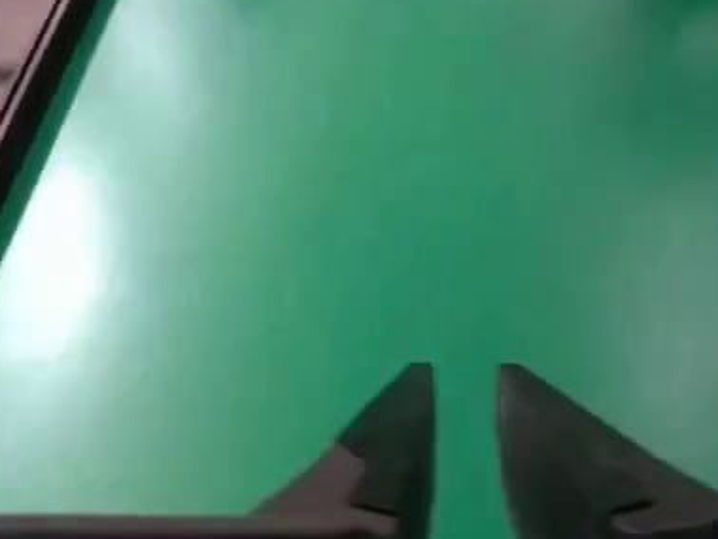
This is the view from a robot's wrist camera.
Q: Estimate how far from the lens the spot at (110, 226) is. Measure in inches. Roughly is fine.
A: 14
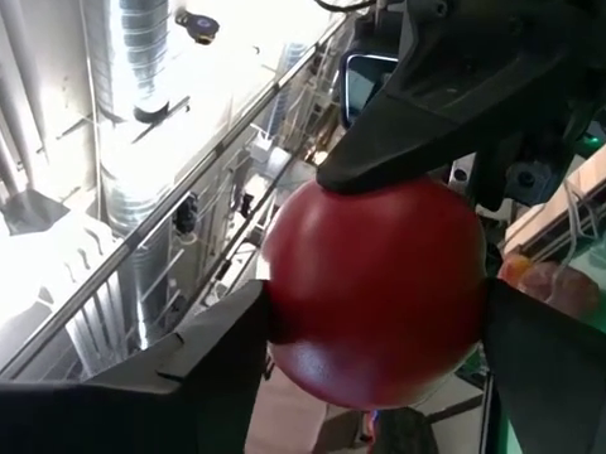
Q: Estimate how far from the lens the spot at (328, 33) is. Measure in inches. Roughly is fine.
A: 209
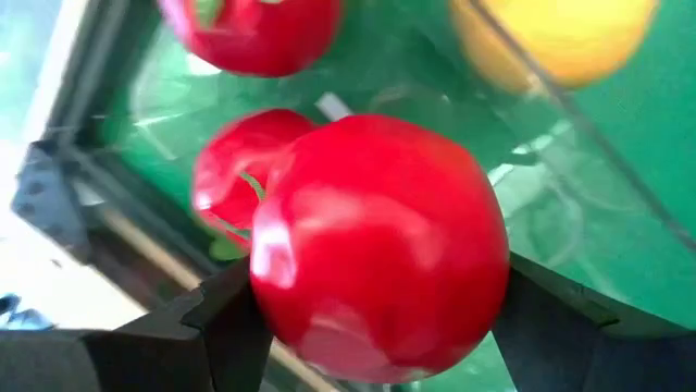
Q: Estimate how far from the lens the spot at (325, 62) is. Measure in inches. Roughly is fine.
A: 7
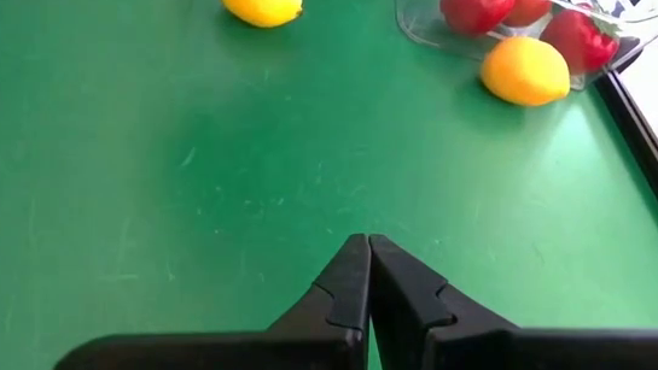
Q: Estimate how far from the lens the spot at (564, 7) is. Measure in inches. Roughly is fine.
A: 14
